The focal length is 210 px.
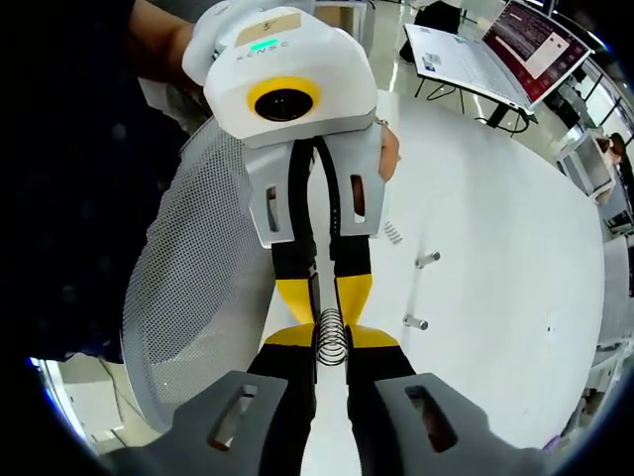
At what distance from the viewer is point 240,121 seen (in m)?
0.08

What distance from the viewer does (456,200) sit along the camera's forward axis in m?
0.32

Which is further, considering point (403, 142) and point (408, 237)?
point (403, 142)

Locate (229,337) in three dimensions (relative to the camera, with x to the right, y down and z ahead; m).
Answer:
(-0.141, 0.153, 0.256)

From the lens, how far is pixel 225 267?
0.854ft

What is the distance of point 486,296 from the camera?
0.26m

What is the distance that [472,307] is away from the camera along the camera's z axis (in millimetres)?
261

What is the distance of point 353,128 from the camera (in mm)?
100

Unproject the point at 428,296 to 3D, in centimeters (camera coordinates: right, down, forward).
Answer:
(15.2, 9.3, 27.4)

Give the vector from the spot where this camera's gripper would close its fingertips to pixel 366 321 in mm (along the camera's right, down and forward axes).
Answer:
(52, 61, 144)

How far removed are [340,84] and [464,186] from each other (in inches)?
14.45

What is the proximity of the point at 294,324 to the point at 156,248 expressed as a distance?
0.20m

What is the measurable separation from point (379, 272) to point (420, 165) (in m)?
0.21

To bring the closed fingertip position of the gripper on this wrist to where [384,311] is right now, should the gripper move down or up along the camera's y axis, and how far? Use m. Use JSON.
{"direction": "down", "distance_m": 0.048}

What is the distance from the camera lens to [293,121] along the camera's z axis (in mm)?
85

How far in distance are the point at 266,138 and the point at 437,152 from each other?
37.2cm

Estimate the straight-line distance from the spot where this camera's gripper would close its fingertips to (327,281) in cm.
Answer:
16.4

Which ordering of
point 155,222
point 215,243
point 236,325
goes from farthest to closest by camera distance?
1. point 236,325
2. point 215,243
3. point 155,222

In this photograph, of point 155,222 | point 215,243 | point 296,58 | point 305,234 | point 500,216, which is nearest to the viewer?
point 296,58

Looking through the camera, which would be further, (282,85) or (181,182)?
(181,182)

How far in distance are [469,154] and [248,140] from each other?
1.459ft

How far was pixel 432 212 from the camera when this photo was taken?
0.31 meters

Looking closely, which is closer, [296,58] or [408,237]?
[296,58]

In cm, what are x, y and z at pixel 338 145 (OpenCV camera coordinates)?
(0.7, -4.9, 10.9)

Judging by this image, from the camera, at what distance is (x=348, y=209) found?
0.12m

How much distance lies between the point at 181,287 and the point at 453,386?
16.54 inches

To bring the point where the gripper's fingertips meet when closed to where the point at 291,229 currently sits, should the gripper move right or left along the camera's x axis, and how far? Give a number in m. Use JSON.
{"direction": "left", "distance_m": 0.023}
